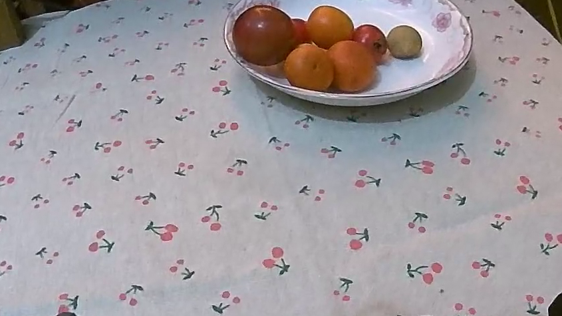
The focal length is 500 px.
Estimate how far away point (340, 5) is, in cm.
40.1
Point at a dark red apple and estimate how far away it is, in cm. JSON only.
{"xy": [263, 36], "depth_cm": 31.4}
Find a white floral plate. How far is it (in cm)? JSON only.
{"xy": [435, 56], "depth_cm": 34.1}
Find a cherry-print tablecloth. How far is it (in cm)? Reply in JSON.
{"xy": [215, 209], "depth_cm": 28.7}
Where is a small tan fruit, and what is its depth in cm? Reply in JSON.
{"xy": [405, 42], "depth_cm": 33.8}
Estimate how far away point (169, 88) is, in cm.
36.6
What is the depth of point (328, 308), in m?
0.238
